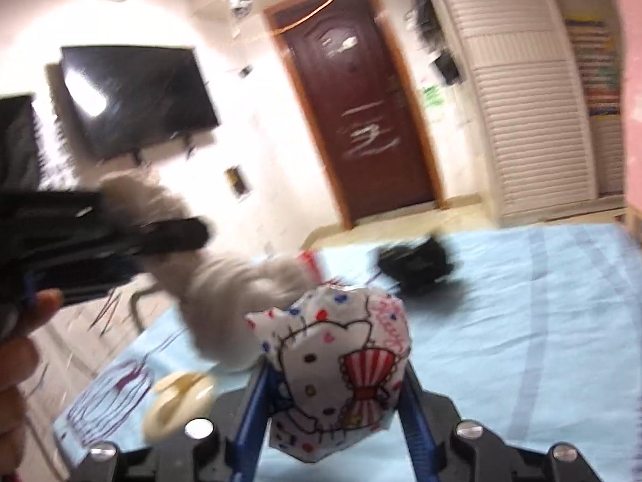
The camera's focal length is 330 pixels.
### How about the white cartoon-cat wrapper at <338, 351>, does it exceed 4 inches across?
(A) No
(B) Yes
A

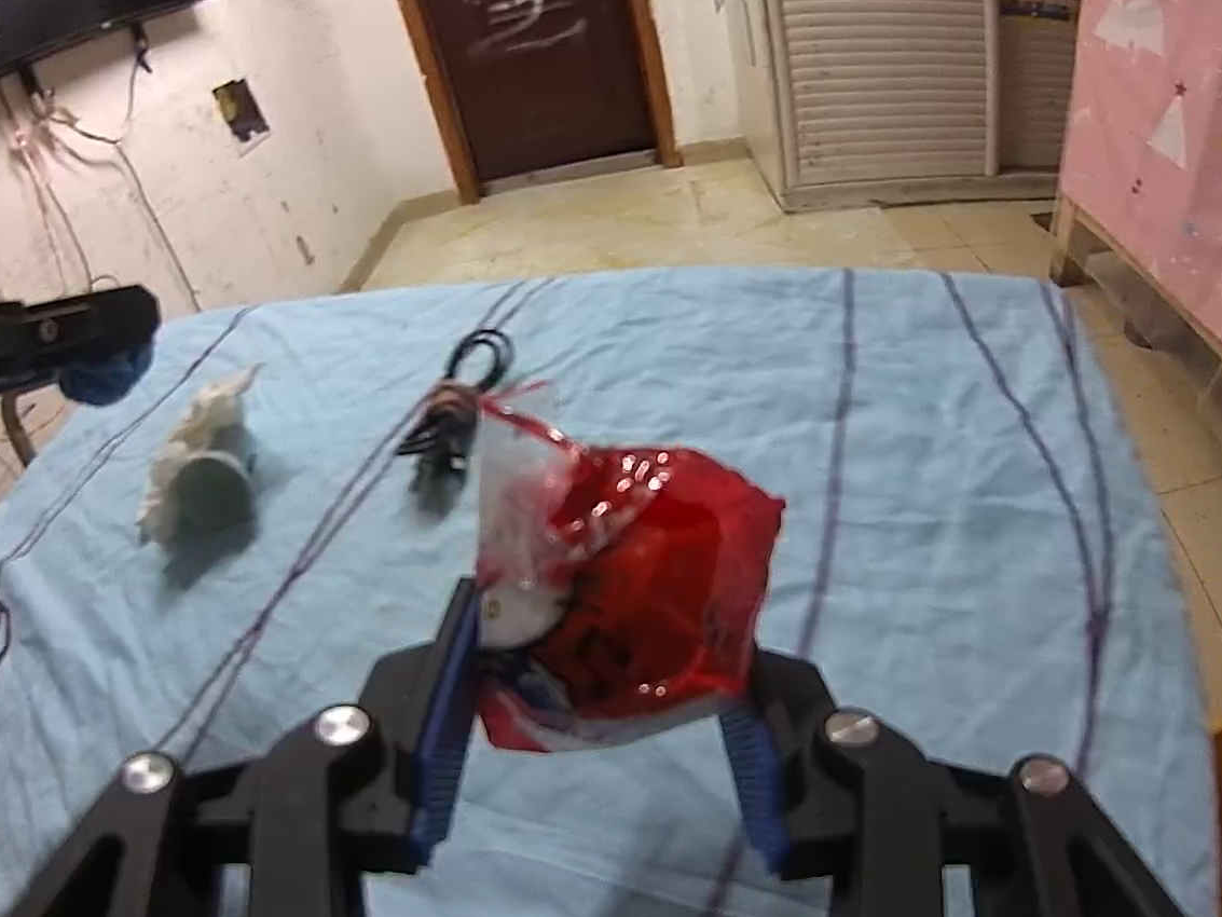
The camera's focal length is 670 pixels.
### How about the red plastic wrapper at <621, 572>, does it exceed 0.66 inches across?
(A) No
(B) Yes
B

